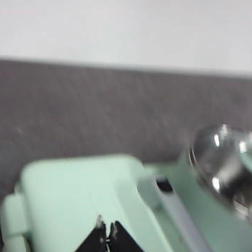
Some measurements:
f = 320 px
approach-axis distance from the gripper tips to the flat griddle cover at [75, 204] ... 197 millimeters
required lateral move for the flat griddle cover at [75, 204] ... left
